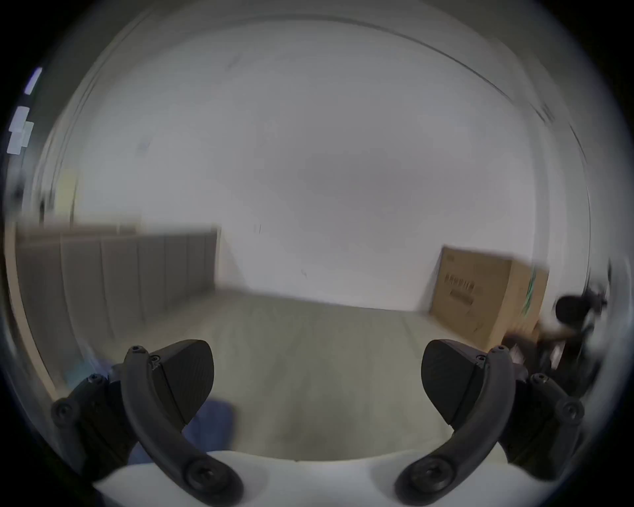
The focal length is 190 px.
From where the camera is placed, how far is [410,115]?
3.340ft

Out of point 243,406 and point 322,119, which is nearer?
point 243,406

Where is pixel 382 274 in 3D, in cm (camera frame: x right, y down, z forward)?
(42.0, 13.2, 116.0)

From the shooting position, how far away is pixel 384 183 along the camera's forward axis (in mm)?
1096

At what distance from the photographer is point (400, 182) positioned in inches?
43.05

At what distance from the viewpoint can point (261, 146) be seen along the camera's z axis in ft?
3.47

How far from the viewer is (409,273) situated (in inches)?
45.72

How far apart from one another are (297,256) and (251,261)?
0.989 ft

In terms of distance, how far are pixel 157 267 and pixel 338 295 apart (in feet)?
3.29

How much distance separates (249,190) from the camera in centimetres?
109.3

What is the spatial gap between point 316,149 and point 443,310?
1.32 m

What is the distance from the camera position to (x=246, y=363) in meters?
0.51

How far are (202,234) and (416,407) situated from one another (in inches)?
47.90

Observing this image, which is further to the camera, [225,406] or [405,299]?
[405,299]

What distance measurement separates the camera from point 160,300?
59.9cm

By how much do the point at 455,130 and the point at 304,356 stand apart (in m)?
1.83

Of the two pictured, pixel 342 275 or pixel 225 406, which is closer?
pixel 225 406

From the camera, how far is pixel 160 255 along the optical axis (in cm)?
60.3

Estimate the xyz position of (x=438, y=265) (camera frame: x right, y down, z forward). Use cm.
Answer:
(86.5, 7.7, 116.0)

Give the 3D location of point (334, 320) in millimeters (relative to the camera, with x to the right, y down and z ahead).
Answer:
(86, 339, 924)

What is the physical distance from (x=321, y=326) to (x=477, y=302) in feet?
2.69
